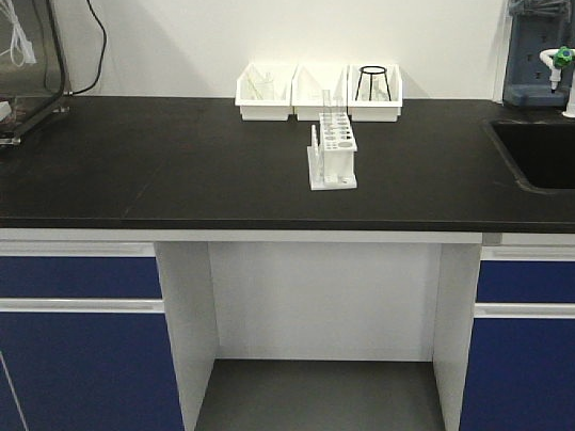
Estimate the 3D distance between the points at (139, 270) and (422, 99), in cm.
99.3
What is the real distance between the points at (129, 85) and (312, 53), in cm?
61.3
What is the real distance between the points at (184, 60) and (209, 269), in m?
0.671
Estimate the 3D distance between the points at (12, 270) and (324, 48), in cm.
101.9
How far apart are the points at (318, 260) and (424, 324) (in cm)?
39.6
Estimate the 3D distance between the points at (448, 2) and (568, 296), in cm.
90.8
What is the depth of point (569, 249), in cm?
108.2
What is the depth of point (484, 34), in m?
1.591
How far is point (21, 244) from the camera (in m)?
1.101
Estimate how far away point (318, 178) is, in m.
1.152
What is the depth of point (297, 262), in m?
1.519
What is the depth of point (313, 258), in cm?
151.2
